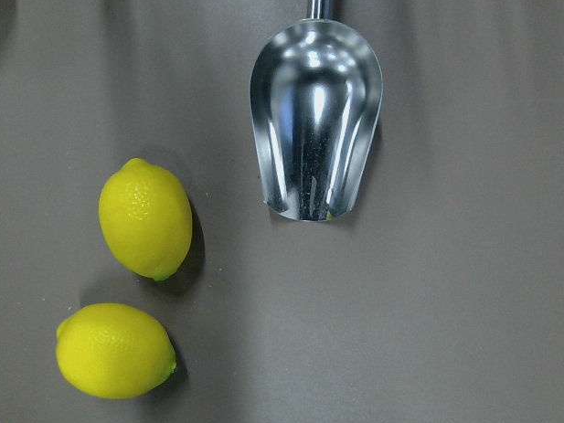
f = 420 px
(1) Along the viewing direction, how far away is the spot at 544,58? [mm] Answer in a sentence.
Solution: Seen from the camera, the spot at 544,58 lies at a depth of 336 mm.
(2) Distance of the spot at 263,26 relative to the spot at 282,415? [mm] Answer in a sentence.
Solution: The vector from the spot at 282,415 to the spot at 263,26 has a length of 327 mm.
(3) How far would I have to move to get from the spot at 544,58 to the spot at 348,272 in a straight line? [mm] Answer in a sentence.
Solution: In the real scene, the spot at 544,58 and the spot at 348,272 are separated by 234 mm, point to point.
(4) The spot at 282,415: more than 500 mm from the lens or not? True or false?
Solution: false
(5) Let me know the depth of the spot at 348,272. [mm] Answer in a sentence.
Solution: The spot at 348,272 lies at roughly 351 mm from the camera.
